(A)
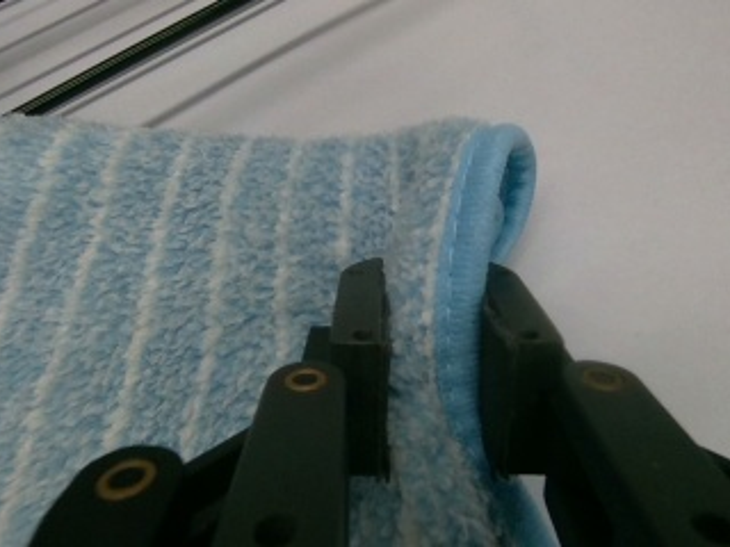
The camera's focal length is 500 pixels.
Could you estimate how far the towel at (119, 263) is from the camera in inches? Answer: 4.3 inches.
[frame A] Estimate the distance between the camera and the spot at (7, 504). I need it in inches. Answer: 3.7 inches.
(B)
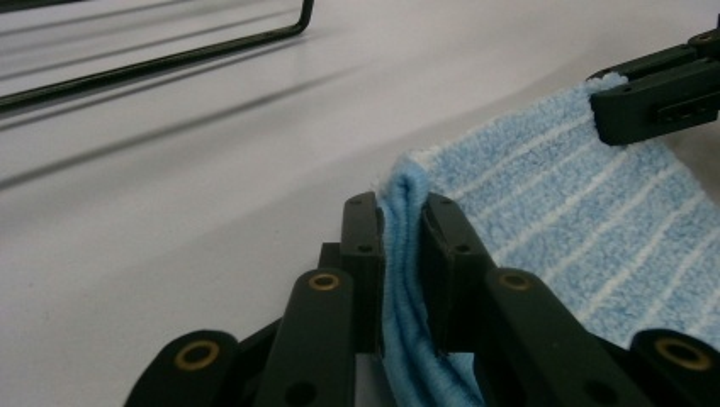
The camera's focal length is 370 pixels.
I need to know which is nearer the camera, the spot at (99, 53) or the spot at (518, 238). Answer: The spot at (518, 238).
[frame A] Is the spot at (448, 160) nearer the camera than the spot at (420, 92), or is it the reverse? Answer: The spot at (448, 160).
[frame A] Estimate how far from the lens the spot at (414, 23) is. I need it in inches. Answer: 6.1 inches.
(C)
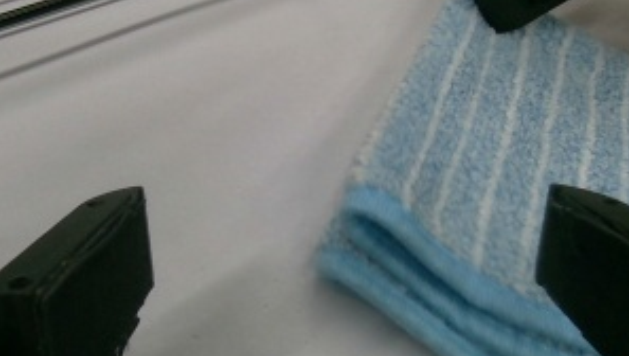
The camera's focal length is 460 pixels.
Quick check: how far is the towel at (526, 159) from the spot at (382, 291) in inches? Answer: 2.8 inches.
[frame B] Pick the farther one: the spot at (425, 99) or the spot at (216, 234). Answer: The spot at (425, 99).
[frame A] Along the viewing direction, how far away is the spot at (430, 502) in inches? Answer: 3.0 inches.
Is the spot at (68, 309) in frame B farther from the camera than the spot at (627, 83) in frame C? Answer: Nope.
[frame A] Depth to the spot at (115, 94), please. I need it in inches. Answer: 6.0 inches.
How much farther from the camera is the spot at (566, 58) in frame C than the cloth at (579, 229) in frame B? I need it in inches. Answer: 3.0 inches.
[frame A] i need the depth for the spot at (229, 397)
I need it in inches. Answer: 3.8 inches.
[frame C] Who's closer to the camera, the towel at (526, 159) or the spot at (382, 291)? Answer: The spot at (382, 291).
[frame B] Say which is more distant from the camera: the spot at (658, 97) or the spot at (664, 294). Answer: The spot at (658, 97).
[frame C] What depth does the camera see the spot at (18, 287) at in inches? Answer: 2.3 inches.
